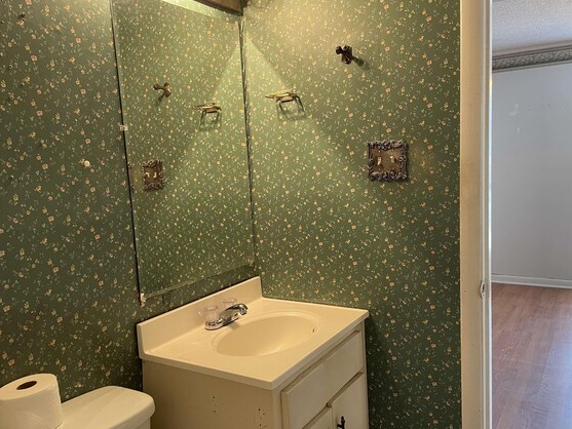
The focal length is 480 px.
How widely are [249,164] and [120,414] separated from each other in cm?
105

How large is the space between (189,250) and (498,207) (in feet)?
13.6

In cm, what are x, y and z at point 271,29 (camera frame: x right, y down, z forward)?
(-5, -70, 182)

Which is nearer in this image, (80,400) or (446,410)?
(80,400)

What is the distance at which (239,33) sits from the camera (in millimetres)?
1884

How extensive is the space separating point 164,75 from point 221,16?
1.24 feet

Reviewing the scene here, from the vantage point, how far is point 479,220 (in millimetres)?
1541

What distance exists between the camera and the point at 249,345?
171cm

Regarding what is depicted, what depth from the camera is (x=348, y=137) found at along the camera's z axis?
172cm

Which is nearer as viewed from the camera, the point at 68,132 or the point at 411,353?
the point at 68,132

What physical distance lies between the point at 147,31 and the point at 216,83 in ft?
1.14

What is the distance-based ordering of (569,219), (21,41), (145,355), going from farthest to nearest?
(569,219), (145,355), (21,41)

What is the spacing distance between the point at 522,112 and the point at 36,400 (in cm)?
491

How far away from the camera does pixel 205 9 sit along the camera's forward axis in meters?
1.78

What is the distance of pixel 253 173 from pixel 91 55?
77 cm

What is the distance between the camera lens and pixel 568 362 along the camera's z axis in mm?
3077

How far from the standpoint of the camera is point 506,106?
4851 millimetres

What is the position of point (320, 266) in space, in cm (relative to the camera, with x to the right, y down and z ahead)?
(13, 20, 183)

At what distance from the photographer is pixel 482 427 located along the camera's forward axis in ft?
5.29

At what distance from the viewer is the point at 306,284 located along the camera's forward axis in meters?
1.87

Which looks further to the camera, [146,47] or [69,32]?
[146,47]

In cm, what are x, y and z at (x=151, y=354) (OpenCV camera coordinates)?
(-42, 44, 147)

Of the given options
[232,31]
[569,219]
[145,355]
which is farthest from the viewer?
[569,219]
